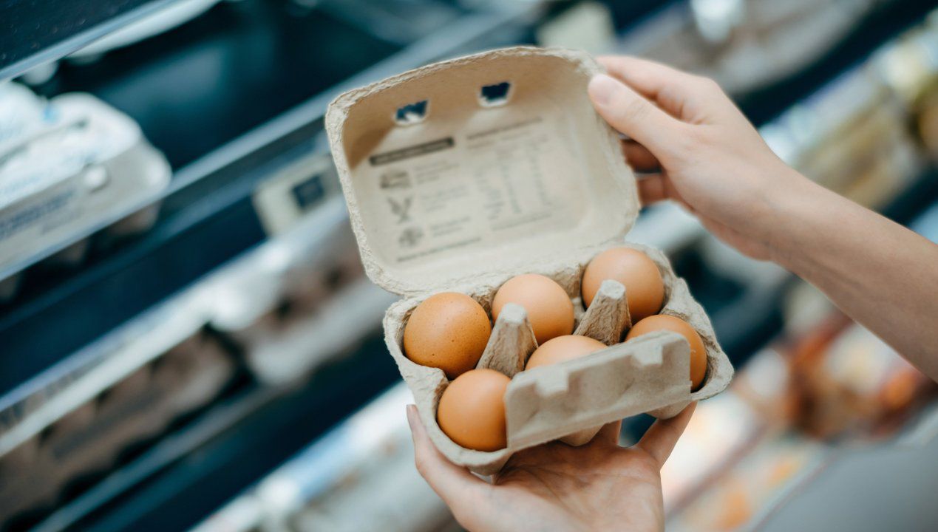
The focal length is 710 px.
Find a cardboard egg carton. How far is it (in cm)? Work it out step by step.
Pixel: (503, 219)
Opposite edges: (409, 73), (623, 414)
Apparent size = √((623 - 409)² + (414 - 73)²) = 403 px
Real size ≈ 22.0 cm
Depth = focal length · real size / apparent size = 710 · 22.0 / 403 = 38.8 cm
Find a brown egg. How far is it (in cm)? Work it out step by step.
Pixel: (447, 333)
Opposite edges: (404, 347), (488, 320)
Apparent size = √((488 - 404)² + (347 - 320)²) = 88 px
Real size ≈ 4.2 cm
Depth = focal length · real size / apparent size = 710 · 4.2 / 88 = 33.9 cm
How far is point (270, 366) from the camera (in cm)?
44.3
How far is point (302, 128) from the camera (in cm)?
41.5
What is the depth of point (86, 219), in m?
0.363
